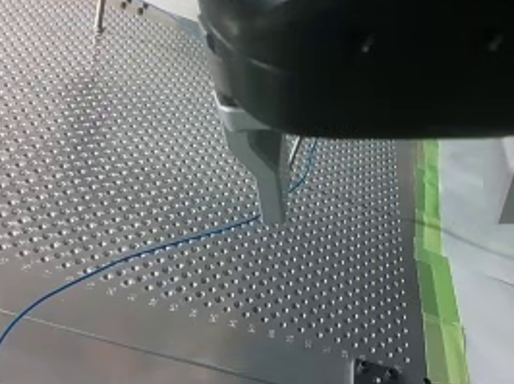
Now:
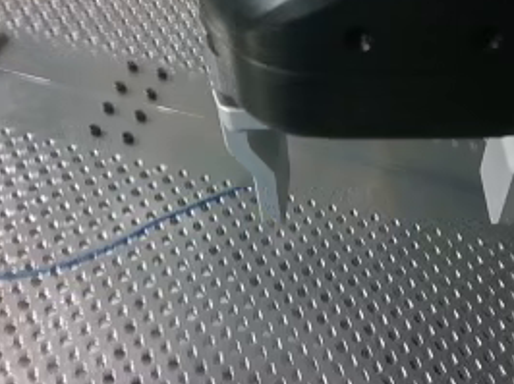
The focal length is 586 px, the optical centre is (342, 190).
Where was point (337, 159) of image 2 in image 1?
[111, 354]
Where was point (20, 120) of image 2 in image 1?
out of view
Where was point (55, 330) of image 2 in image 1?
out of view
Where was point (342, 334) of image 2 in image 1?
out of view
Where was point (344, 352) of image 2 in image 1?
out of view
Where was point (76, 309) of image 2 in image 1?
out of view
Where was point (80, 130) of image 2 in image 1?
out of view
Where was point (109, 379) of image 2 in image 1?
out of view
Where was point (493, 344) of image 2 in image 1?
out of view
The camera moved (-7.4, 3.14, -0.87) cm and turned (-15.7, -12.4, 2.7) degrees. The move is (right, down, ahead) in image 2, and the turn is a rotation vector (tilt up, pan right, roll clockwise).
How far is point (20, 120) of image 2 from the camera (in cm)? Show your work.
Match in image 1: out of view, so can't triangulate
Depth by eye ~ 53.4 cm
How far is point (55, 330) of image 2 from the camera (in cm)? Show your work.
Match in image 1: out of view, so can't triangulate
Depth by eye ~ 43.1 cm
